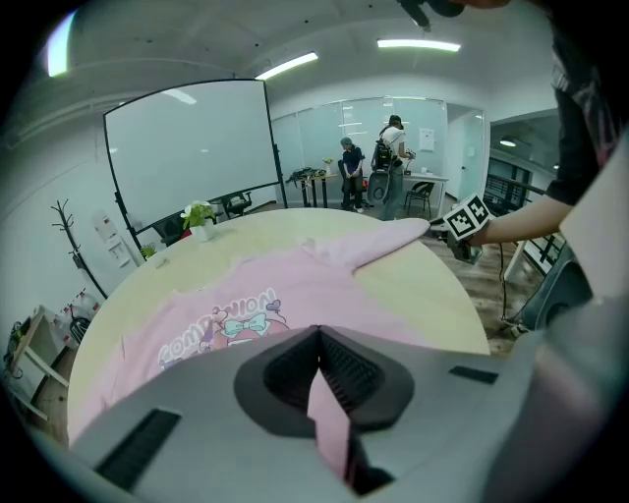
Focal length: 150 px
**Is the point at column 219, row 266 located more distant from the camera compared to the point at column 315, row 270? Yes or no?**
Yes

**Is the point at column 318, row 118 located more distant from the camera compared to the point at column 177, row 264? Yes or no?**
Yes

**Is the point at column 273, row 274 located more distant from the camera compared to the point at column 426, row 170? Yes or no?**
No

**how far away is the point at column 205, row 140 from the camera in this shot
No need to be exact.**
71 centimeters

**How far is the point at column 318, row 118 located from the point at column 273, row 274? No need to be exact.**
391 centimeters

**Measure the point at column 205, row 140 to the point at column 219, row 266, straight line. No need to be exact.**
102 centimeters

